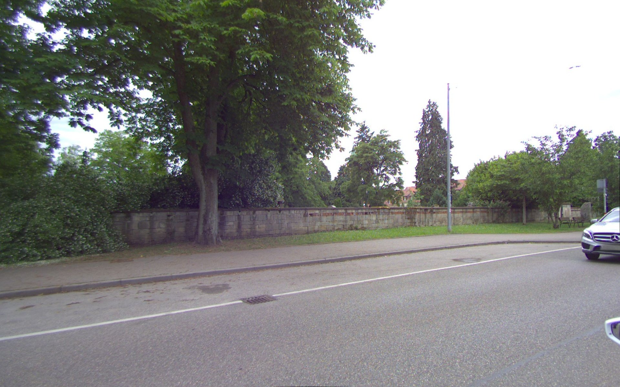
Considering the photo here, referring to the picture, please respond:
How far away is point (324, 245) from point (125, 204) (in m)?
7.82

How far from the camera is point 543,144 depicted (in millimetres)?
20679

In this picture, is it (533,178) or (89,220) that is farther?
(533,178)

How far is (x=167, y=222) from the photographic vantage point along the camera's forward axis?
12970 millimetres

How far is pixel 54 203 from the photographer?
9.04m

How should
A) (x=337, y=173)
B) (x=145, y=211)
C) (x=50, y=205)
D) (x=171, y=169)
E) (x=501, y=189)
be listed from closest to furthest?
1. (x=50, y=205)
2. (x=145, y=211)
3. (x=171, y=169)
4. (x=501, y=189)
5. (x=337, y=173)

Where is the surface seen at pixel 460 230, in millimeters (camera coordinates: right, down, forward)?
(8263, 1825, 17688)

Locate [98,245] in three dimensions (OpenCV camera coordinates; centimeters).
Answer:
(-683, 153, 1014)

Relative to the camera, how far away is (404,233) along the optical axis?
51.2 ft

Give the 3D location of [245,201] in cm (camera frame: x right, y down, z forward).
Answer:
(-328, 29, 1570)

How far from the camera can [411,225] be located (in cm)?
1980

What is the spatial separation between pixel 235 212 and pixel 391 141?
45.2 metres

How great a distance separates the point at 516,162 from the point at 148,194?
26.0 metres

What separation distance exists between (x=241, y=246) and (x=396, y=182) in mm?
51839

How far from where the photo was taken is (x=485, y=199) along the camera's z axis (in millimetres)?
29003

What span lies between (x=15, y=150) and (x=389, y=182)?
179ft

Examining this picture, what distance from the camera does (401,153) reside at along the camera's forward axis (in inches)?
2288

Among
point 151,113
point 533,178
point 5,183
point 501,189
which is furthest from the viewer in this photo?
point 501,189

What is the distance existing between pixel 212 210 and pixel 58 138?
831 cm

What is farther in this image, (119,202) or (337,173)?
(337,173)

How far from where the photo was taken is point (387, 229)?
17754 mm

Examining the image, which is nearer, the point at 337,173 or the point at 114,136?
the point at 114,136

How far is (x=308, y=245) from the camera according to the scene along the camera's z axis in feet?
38.8
